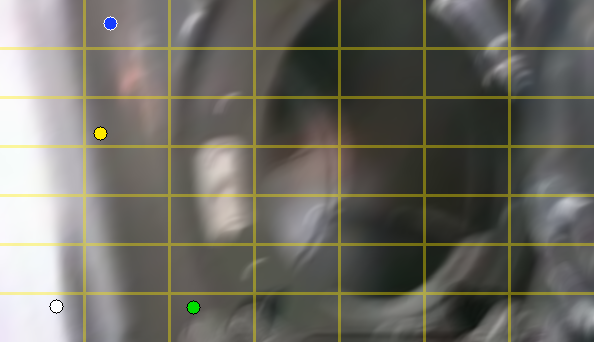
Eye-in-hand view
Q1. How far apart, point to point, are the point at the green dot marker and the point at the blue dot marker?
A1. about 235 millimetres

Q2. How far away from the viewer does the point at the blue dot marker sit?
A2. about 372 millimetres

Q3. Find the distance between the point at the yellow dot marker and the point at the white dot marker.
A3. about 654 millimetres

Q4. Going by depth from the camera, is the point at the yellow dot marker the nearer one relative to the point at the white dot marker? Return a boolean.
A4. true

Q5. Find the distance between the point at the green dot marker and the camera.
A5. about 378 millimetres

